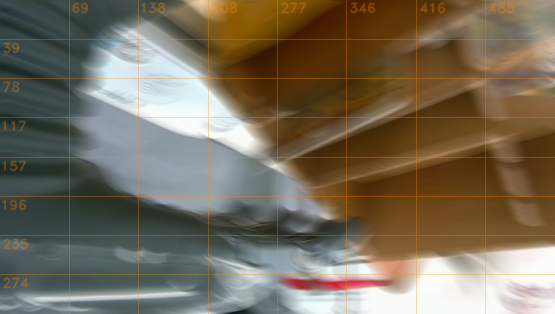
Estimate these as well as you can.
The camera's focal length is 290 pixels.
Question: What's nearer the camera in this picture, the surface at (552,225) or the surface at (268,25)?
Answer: It looks like the surface at (268,25) is nearer.

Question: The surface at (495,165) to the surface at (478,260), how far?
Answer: I'd say 23.9 inches.

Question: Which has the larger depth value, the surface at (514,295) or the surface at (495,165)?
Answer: I'd go with the surface at (514,295).

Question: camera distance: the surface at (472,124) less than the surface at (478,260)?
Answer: yes

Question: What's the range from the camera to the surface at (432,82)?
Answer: Estimated at 4.9 inches.

